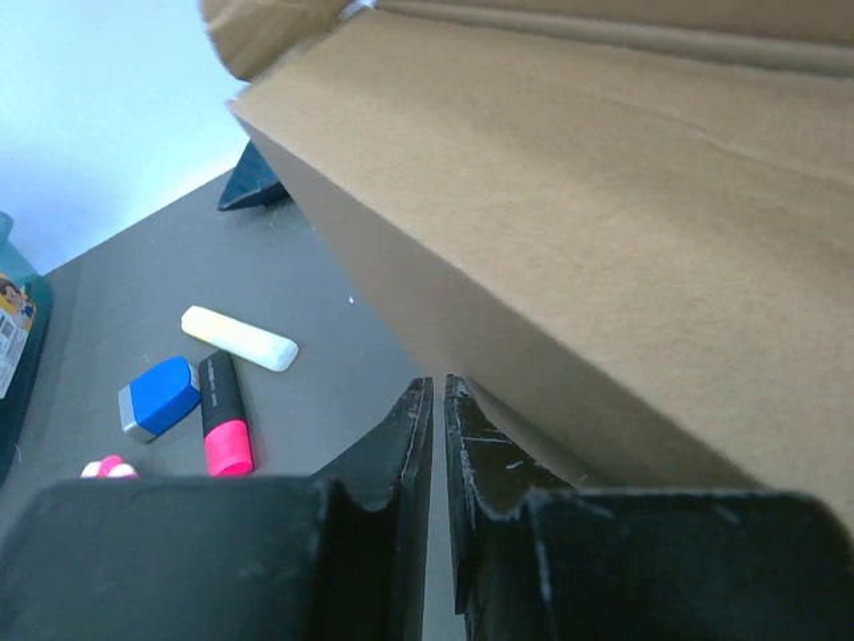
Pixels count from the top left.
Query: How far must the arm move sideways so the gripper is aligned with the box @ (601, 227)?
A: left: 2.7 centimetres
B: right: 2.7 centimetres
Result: B
